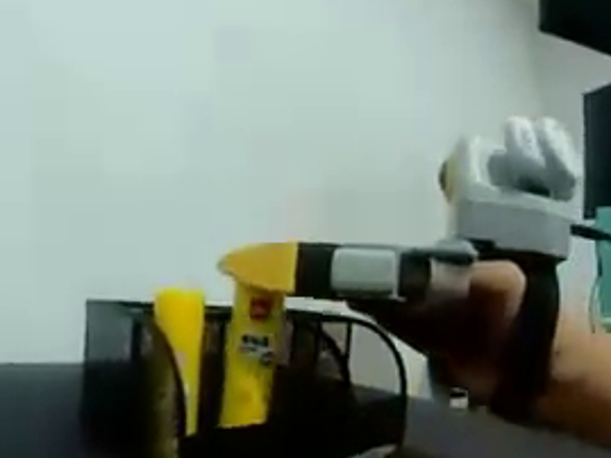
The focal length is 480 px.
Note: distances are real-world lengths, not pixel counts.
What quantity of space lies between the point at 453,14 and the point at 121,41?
3.556ft

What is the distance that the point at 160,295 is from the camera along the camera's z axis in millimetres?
263

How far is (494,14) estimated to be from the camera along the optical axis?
1.559m

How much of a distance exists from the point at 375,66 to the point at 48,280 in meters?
0.805

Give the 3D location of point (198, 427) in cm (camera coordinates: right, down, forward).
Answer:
(-6.3, 11.7, 26.3)

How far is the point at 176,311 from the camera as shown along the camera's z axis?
0.851 ft

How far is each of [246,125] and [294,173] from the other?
0.410 ft

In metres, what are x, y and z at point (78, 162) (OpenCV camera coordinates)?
(-0.284, -0.094, 0.562)

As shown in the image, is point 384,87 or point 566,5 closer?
point 566,5

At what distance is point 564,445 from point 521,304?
266 mm

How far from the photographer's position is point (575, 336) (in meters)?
0.219

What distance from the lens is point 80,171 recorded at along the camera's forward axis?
1.851 feet

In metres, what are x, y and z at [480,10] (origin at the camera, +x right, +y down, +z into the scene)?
(0.614, -0.787, 1.489)

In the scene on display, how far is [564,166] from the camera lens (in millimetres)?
216

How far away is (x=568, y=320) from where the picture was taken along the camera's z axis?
22.4 centimetres

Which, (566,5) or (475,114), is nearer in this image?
(566,5)

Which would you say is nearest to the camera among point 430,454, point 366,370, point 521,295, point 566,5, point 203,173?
point 521,295

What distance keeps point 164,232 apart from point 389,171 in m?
0.555

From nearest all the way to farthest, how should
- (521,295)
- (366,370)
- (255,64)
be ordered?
1. (521,295)
2. (255,64)
3. (366,370)

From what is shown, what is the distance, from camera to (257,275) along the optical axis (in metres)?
0.248

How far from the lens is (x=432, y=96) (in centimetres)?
118.9

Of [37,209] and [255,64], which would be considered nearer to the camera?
[37,209]

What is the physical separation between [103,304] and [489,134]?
1416 mm
